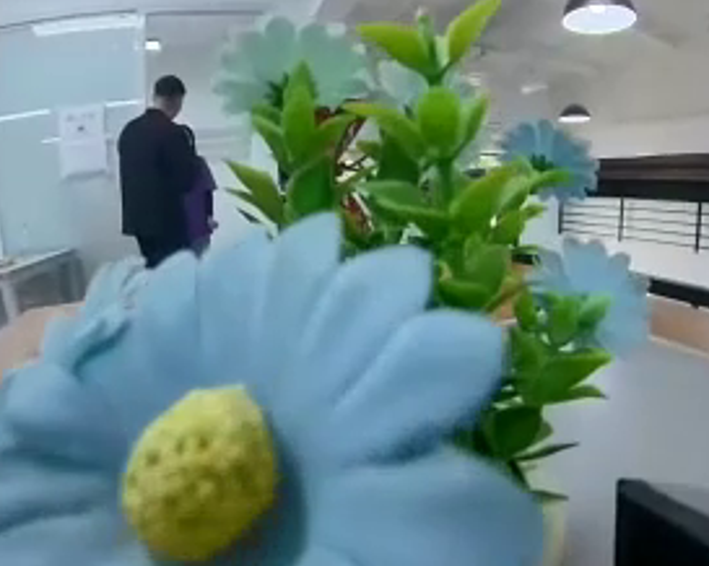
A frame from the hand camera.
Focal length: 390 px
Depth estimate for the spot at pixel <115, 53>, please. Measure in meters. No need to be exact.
Close to 2.37 m.

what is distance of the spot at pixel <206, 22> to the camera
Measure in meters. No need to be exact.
Depth: 2.61 m.

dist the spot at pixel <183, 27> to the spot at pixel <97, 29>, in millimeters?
628 mm or so.

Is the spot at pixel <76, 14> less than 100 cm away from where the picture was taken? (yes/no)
No.

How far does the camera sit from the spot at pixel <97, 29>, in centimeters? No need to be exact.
Maybe 228 cm.

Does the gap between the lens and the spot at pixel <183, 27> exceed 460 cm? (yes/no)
No.

